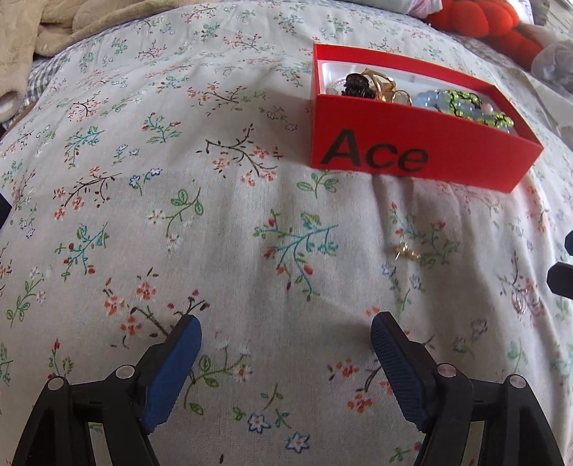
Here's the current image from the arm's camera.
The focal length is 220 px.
Between the surface at 365,269 and the surface at 462,67, the one closer to the camera is the surface at 365,269.
Of the surface at 496,127 and the surface at 99,68, the more distant from the viewpoint is the surface at 99,68.
Along the camera's viewing axis, the surface at 375,411 is nine centimetres out.
The camera sees the surface at 164,160 at a depth of seventeen centimetres.
